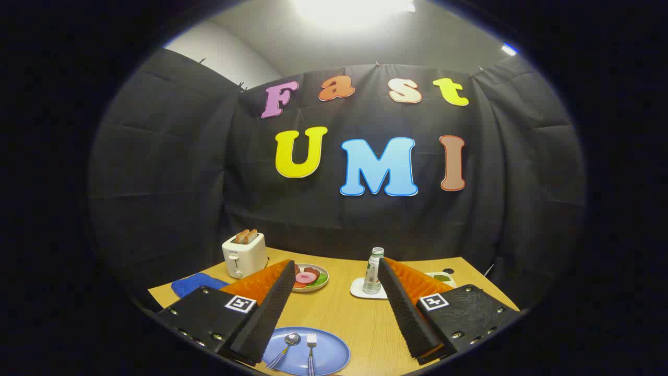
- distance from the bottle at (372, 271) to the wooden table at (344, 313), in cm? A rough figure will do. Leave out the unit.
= 18
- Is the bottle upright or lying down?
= The bottle is standing upright.
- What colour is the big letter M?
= Light blue
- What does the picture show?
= A gripper reaches over a wooden table set with a toaster, plates, cutlery and a bottle, in front of black cloth with colourful letters on it.
